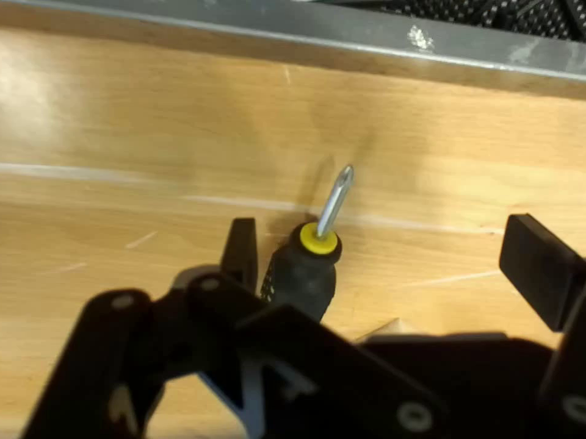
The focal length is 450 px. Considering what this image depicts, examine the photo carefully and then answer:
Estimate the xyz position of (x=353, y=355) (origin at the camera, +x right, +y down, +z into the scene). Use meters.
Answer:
(0.011, 0.024, 0.080)

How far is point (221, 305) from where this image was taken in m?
0.101

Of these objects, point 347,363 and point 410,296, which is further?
point 410,296

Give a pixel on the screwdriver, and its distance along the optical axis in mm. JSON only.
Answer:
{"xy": [299, 277], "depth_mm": 217}

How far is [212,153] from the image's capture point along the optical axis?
0.207 metres

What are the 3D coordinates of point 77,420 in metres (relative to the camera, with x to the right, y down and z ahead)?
(-0.035, 0.032, 0.074)

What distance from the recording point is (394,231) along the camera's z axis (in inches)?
9.28

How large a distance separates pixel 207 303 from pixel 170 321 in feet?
0.039

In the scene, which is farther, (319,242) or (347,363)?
(319,242)

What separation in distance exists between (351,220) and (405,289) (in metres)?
0.064

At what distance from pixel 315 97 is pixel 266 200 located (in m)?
0.058

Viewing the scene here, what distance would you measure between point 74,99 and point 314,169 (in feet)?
0.349

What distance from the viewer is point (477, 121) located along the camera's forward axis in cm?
19.8

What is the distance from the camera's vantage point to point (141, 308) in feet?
0.333

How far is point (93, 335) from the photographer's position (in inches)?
3.67

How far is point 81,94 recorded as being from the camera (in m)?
0.191

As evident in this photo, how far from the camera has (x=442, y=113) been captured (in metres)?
0.196
